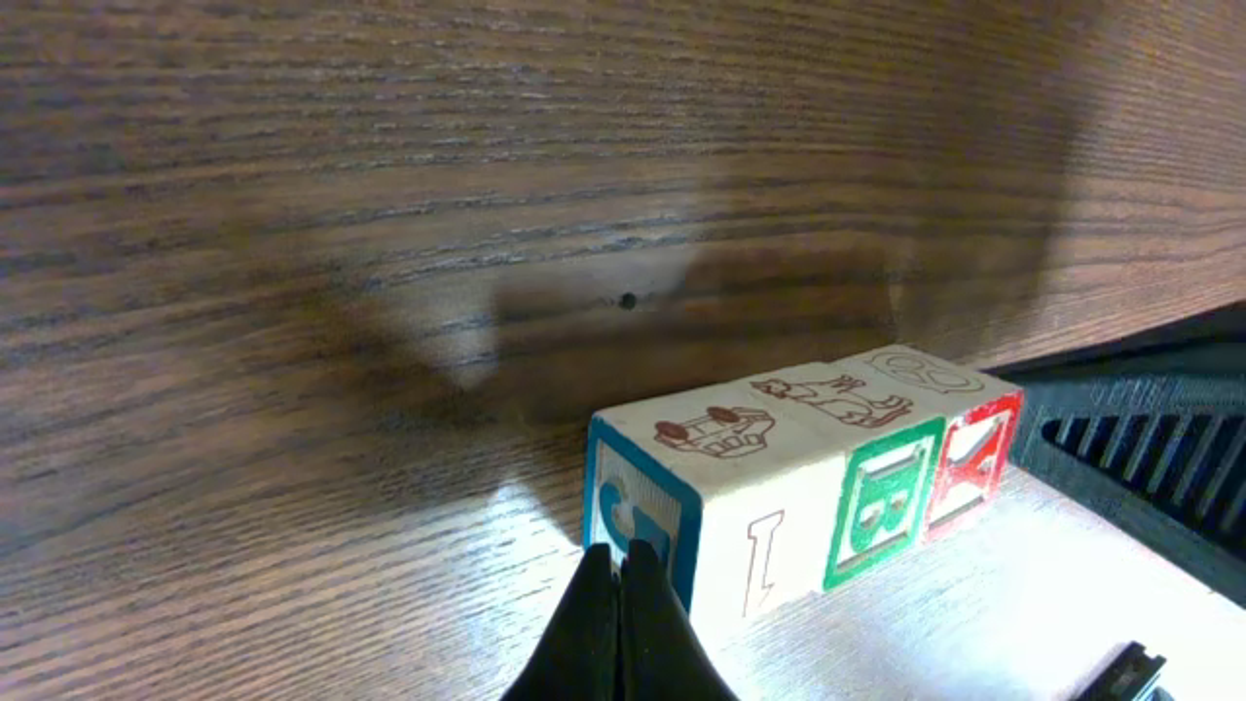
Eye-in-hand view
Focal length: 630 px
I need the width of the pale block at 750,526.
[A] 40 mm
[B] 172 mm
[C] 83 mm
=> [A]
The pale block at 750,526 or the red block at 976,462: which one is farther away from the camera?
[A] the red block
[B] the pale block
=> [A]
